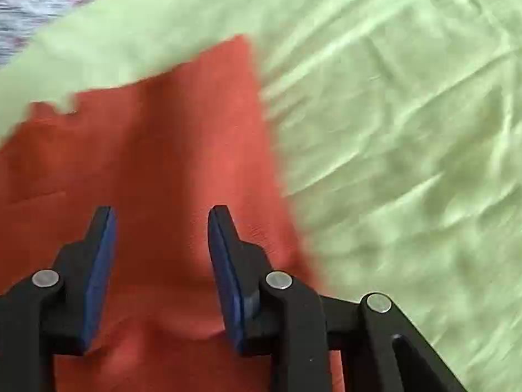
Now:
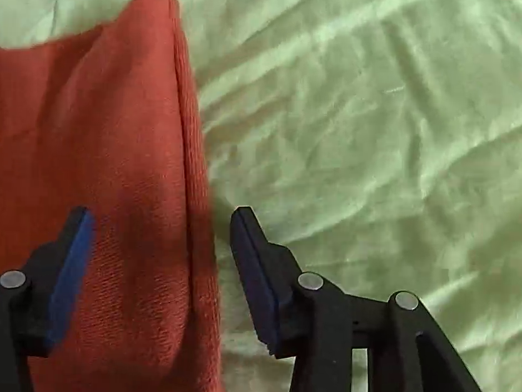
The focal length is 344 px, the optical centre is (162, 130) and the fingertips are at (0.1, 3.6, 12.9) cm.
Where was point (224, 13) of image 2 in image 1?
[259, 51]
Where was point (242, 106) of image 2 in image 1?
[277, 108]
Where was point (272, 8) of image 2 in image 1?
[289, 43]
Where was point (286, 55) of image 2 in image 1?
[302, 71]
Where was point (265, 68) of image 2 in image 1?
[290, 82]
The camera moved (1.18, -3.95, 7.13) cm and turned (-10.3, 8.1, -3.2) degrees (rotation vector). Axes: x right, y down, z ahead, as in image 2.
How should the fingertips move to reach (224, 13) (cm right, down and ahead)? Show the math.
Same point in image 1: (259, 51)
Lens distortion: small
With the camera's turn undone = (259, 51) rotated by (10.3, -8.1, 3.2) degrees = (218, -10)
Disparity in y = -10 − 13 = -23 px
Pixels from centre = -10 − 130 = -140 px
Depth = (focal length × move down − pixels from centre × move ahead) / disparity = (344 × (-3.95) − (-140) × 7.13) / (-23) = (-1358.8 − (-998.2)) / (-23) = -360.6 / (-23) = 15.7 cm
Right of the camera ≈ 3.0 cm
Down from the camera ≈ -5.6 cm
Offset = (right, down, depth) − fingertips = (3.0, -5.6, 15.7) − (0.1, 3.6, 12.9) = (2.9, -9.2, 2.8) cm
Between the fingers? no
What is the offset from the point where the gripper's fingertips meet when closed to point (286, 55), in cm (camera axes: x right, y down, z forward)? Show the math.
Same point in image 1: (302, 71)
Lens distortion: noticeable, but triangulation still works here
With the camera's turn undone = (302, 71) rotated by (10.3, -8.1, 3.2) degrees = (258, 16)
Disparity in y = 16 − 55 = -39 px
Pixels from centre = 16 − 130 = -114 px
Depth = (focal length × move down − pixels from centre × move ahead) / disparity = (344 × (-3.95) − (-114) × 7.13) / (-39) = (-1358.8 − (-812.82)) / (-39) = -545.98 / (-39) = 14.0 cm
Right of the camera ≈ 5.4 cm
Down from the camera ≈ -3.3 cm
Offset = (right, down, depth) − fingertips = (5.4, -3.3, 14.0) − (0.1, 3.6, 12.9) = (5.3, -6.9, 1.1) cm
Between the fingers? no
